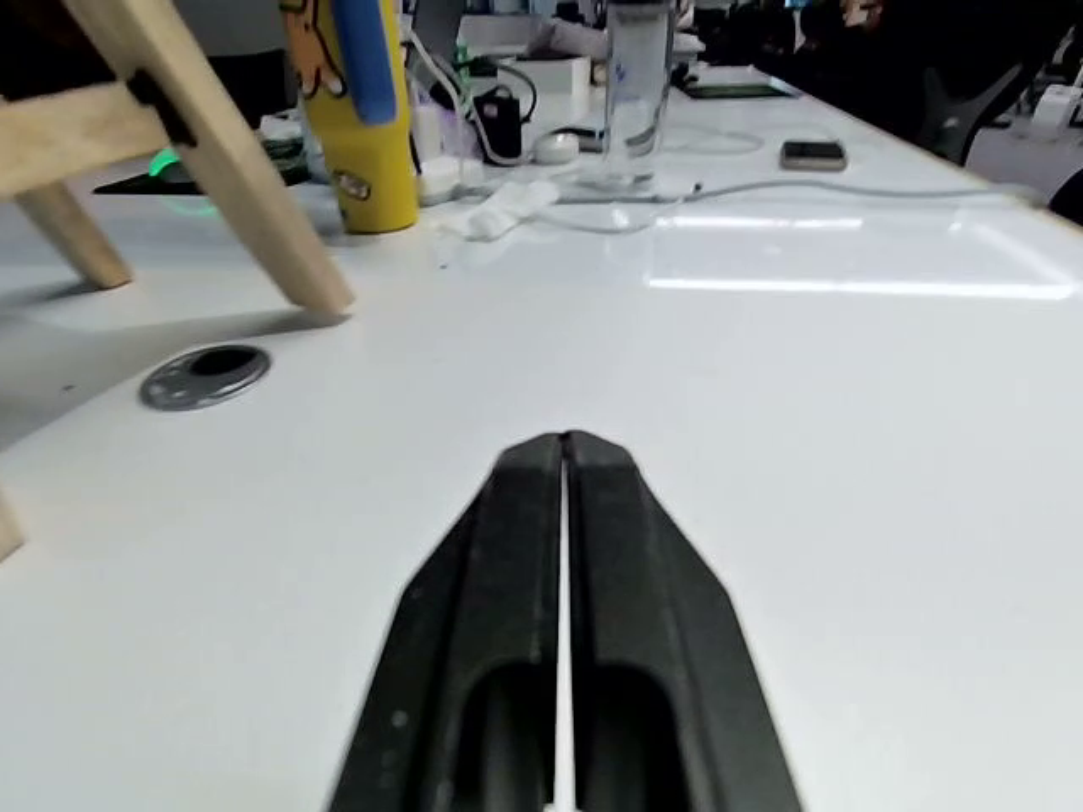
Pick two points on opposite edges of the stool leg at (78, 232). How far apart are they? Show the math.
Real size ≈ 2.8 cm
Opposite edges: (59, 250), (92, 220)
Apparent size = √((92 − 59)² + (250 − 220)²) = 45 px
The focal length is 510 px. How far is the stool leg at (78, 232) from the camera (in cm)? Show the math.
Distance from the camera = focal length × real size / apparent size = 510 × 2.8 / 45 = 31.7 cm
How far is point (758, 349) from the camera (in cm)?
27.5
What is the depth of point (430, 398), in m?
0.243
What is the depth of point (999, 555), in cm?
16.6
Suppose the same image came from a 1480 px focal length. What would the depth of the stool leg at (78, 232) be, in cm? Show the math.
Distance from the camera = focal length × real size / apparent size = 1480 × 2.8 / 45 = 92.1 cm
